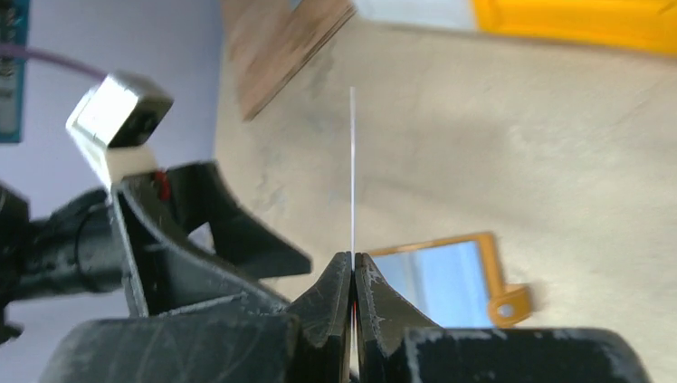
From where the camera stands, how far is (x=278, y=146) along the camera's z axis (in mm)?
540

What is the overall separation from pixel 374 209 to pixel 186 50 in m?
0.480

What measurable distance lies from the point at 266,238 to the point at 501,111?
8.15 inches

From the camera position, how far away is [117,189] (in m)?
0.208

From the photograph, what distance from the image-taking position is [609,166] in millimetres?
237

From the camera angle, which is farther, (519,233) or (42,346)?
(42,346)

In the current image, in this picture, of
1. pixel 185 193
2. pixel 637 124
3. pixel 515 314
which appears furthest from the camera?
pixel 185 193

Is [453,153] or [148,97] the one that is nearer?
[148,97]

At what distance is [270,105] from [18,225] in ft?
1.159

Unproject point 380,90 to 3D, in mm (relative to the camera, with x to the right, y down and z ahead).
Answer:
(42, -101, 390)

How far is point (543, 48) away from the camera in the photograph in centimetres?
26.6

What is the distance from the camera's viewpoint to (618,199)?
0.234 metres

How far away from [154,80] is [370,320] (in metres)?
0.693

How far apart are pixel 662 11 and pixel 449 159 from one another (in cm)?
17.5

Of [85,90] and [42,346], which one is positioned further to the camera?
[42,346]

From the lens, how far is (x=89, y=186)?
0.648 metres

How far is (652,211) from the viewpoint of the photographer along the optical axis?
221 mm

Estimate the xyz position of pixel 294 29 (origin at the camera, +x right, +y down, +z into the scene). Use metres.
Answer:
(-0.053, -0.197, 0.483)

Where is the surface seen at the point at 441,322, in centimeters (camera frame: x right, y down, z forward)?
(8.8, 11.2, 32.8)

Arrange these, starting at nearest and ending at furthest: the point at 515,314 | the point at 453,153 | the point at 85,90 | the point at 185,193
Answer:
the point at 515,314
the point at 185,193
the point at 453,153
the point at 85,90

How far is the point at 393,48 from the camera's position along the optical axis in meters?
0.375

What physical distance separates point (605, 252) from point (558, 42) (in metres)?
0.143

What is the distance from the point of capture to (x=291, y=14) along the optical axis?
48.6 cm
